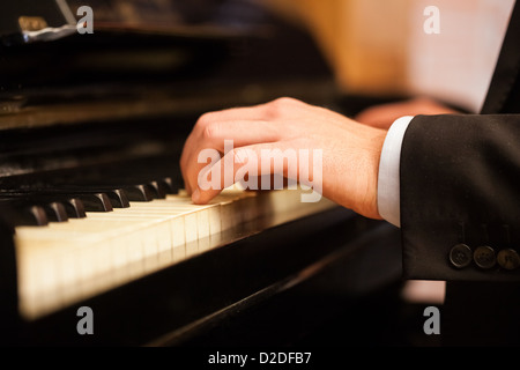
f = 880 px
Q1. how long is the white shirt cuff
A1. 3.1 inches.

